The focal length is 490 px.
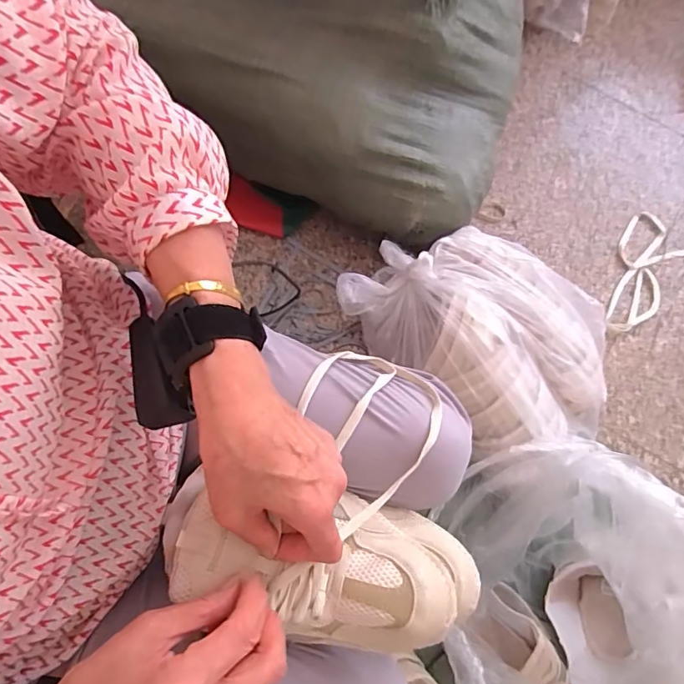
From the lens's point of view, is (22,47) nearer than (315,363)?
Yes

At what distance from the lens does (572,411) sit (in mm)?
741

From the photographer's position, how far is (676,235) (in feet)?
3.168

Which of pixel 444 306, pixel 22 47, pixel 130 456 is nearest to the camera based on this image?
pixel 22 47

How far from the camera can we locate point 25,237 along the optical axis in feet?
0.856

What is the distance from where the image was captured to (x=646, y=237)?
3.145 feet

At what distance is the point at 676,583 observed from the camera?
50.1 cm

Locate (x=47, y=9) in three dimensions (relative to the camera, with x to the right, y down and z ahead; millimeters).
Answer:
(-146, -161, 263)

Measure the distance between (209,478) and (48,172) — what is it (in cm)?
21.2

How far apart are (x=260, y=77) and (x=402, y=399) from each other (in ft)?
1.626

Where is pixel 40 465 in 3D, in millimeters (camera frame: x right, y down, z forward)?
(-172, 72, 266)

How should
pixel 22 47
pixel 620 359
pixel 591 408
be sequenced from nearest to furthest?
pixel 22 47 → pixel 591 408 → pixel 620 359

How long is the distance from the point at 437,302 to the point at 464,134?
251 millimetres

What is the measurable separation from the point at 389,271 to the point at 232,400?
0.540 m

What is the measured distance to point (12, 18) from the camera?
247 mm

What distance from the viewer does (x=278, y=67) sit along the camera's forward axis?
2.181ft

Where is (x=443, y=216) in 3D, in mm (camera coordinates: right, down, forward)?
(149, -177, 754)

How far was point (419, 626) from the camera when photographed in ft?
0.976

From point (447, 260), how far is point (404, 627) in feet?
1.733

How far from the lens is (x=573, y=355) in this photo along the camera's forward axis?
2.352ft

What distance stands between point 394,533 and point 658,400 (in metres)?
0.720

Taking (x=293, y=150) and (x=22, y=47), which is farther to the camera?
(x=293, y=150)

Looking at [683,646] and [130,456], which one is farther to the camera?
[683,646]
